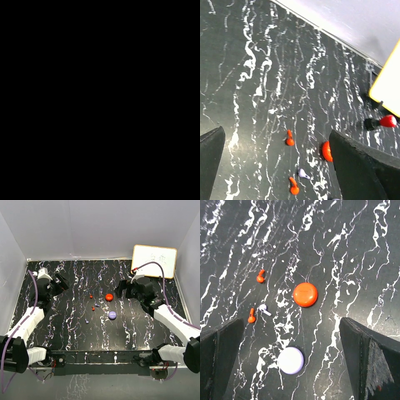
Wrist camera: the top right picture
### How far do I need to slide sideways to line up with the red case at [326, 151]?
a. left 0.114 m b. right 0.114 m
b

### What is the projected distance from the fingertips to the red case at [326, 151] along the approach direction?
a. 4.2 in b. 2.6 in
a

